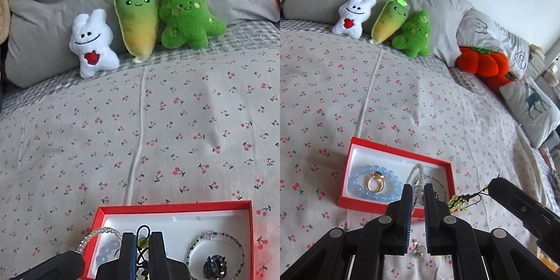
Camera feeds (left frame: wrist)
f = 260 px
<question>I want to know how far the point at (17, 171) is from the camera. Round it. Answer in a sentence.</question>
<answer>The point at (17, 171) appears at a camera distance of 55 cm.</answer>
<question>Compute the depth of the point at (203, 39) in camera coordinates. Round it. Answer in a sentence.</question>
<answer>Measured from the camera, the point at (203, 39) is 61 cm away.</answer>
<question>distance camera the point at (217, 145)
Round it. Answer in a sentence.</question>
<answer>The camera is separated from the point at (217, 145) by 38 cm.</answer>
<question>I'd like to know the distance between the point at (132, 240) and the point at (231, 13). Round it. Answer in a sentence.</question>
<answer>The Euclidean distance from the point at (132, 240) to the point at (231, 13) measures 73 cm.</answer>
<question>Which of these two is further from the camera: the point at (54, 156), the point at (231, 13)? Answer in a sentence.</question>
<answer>Ranking the point at (54, 156) and the point at (231, 13) by depth, the farther comes out as the point at (231, 13).</answer>
